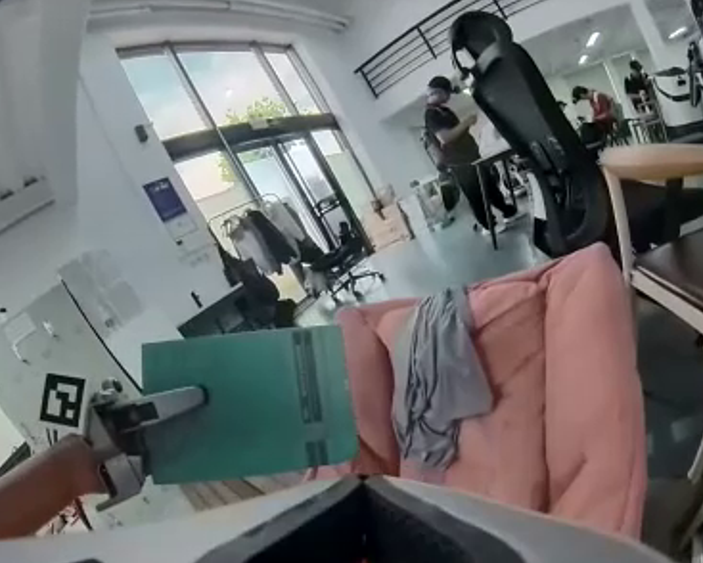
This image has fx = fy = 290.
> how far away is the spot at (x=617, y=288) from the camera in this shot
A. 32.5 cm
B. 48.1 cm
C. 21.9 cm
A
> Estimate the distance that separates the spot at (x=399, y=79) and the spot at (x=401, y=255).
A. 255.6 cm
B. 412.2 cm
B
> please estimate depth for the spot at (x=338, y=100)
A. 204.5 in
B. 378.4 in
A
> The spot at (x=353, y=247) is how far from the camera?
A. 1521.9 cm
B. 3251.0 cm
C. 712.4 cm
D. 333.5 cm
D
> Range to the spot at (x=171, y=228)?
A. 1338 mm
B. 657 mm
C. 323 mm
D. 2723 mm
D
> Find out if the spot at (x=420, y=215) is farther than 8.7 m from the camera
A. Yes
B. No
B
